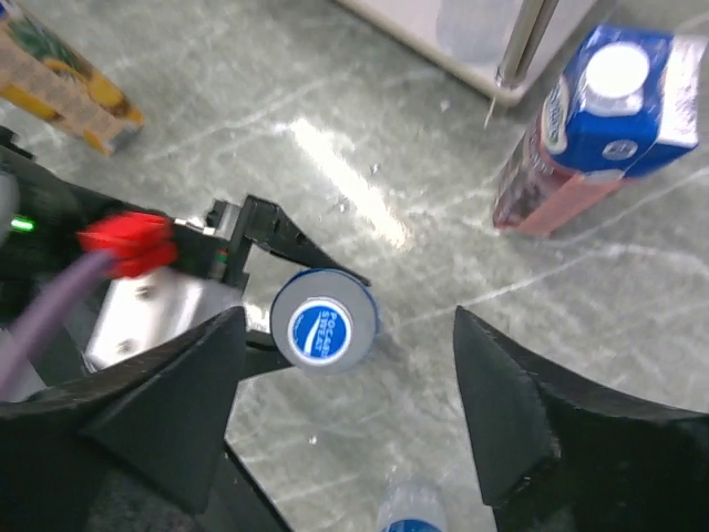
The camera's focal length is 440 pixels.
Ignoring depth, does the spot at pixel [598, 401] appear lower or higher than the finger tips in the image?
lower
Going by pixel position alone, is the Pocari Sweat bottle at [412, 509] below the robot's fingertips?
yes
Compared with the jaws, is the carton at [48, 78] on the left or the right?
left
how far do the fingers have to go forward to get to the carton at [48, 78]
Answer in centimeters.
30.0 cm
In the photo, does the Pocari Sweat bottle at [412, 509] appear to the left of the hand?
no
